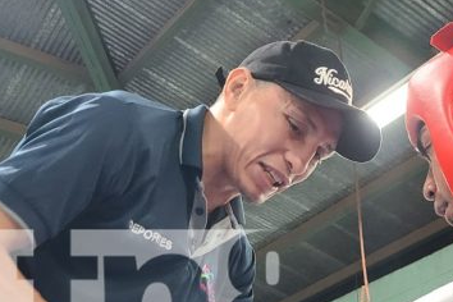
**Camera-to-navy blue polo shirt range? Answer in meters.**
about 1.47 m

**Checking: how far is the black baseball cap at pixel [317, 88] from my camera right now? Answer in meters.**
about 1.69 m

